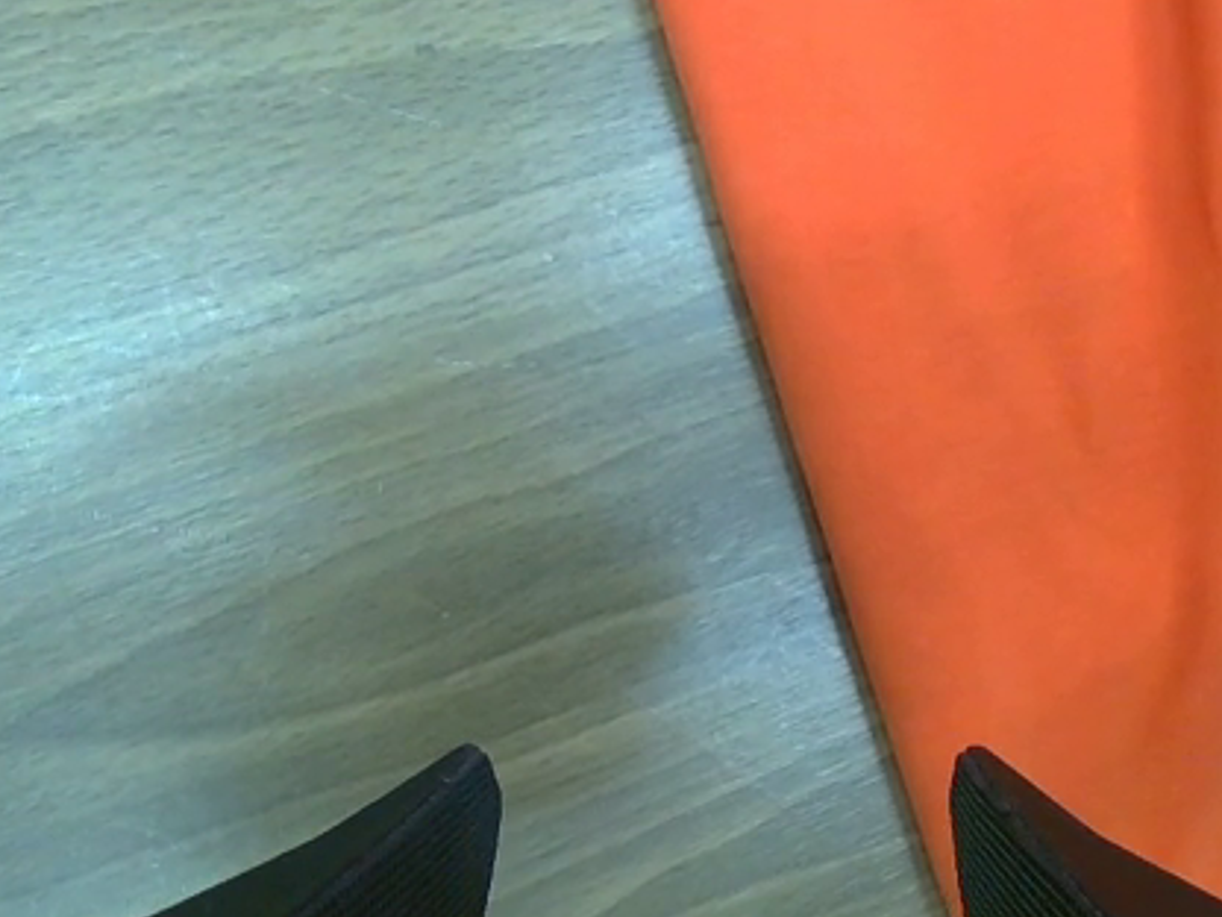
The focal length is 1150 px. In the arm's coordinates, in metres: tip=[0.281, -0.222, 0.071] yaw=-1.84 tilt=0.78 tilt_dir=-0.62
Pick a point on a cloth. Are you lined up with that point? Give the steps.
Cloth: at (1217, 268)
Spot straight below the gripper: (625, 688)
Error right in the image: about 0.114 m
Error up in the image: about 0.075 m
Image right, in the arm's axes = (cos(yaw), sin(yaw)) = (cos(-1.84), sin(-1.84)) = (-0.266, -0.964)
Image up, in the arm's axes = (-sin(yaw), cos(yaw)) = (0.964, -0.266)
Move = error right * image right + error up * image up = 0.114 * (-0.266, -0.964) + 0.075 * (0.964, -0.266) = (0.042, -0.130) m
Target = tip + move = (0.281, -0.222) + (0.042, -0.130) = (0.323, -0.352) m
Distance to move = sqrt(0.042^2 + (-0.130)^2) = 0.137 m
Lined up (within 0.02 m)? 0.137 >= 0.02, so no
